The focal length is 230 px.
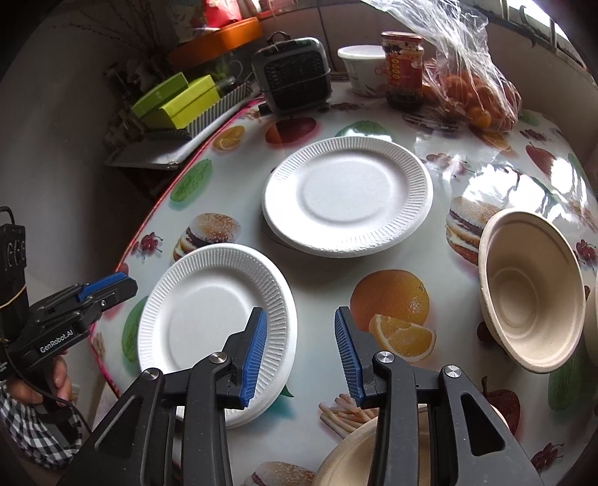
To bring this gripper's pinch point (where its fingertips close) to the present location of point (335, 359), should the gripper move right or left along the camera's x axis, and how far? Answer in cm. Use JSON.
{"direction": "right", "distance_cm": 2.7}

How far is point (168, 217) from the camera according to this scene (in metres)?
0.302

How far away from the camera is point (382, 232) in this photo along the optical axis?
7.22 inches

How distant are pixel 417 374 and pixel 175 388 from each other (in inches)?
3.52

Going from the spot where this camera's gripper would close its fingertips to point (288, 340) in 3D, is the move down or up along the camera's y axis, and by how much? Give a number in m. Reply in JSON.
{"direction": "down", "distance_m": 0.027}

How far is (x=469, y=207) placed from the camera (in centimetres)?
18.6

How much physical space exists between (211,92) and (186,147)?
6.65 inches

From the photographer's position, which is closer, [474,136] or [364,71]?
[474,136]

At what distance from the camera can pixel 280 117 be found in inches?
14.06

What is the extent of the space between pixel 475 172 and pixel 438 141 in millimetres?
69

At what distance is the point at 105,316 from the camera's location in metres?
0.253

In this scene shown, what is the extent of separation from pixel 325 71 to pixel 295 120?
10.1 centimetres

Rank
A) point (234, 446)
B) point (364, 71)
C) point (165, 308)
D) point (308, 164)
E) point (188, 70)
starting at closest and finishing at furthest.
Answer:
point (234, 446) < point (165, 308) < point (308, 164) < point (364, 71) < point (188, 70)

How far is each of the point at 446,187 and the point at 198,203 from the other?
314 mm

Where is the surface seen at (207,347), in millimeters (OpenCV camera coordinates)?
(-84, 87, 189)

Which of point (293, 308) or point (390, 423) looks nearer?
point (390, 423)

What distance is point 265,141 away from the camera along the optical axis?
12.76 inches

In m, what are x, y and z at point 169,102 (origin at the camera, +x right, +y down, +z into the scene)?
(-0.290, -0.339, 0.374)

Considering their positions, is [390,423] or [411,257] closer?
[390,423]

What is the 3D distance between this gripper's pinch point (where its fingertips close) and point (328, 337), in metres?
0.055

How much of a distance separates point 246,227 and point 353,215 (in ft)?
0.378

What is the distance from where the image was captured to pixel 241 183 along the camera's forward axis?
28.7 centimetres

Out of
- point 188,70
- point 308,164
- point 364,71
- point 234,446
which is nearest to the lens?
point 234,446

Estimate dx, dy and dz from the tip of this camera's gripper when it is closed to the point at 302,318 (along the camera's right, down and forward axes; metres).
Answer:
(0.003, 0.016, 0.054)

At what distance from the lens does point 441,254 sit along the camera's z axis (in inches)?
6.88

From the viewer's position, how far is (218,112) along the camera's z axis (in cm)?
44.9

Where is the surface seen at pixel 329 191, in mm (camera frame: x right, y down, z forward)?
(33, -65, 236)
